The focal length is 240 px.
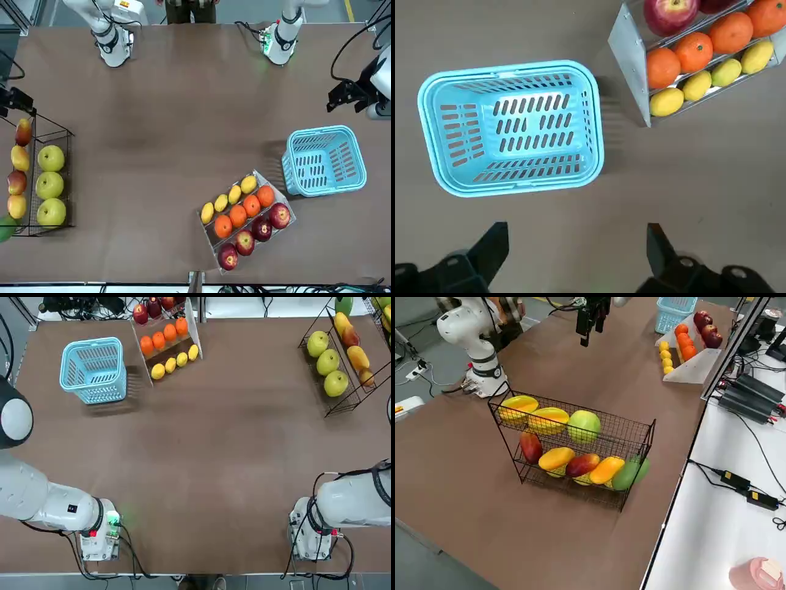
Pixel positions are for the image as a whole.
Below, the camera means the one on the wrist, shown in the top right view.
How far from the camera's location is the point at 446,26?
1.825ft

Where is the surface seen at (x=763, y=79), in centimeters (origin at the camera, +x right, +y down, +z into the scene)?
(43.8, -18.1, 60.0)

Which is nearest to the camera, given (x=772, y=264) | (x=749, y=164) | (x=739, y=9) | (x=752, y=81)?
(x=739, y=9)

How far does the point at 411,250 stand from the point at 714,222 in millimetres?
863

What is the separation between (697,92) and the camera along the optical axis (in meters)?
0.550

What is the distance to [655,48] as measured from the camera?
1.409ft

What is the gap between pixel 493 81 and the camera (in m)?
0.449

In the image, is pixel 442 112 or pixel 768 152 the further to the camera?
pixel 768 152

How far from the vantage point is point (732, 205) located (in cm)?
66.4

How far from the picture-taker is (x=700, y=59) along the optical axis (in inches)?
17.32

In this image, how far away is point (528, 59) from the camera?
57.6cm

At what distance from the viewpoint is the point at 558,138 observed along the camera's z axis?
0.613 metres

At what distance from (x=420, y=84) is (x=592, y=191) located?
1.666 feet

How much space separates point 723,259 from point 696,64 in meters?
0.580

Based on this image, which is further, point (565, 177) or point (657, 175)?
point (657, 175)

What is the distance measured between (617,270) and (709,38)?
63.5 cm

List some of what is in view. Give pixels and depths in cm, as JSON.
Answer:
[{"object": "light blue slotted plastic basket", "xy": [511, 127], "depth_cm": 60.5}]

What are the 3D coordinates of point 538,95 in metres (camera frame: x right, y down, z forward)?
(-0.132, -0.135, 0.593)
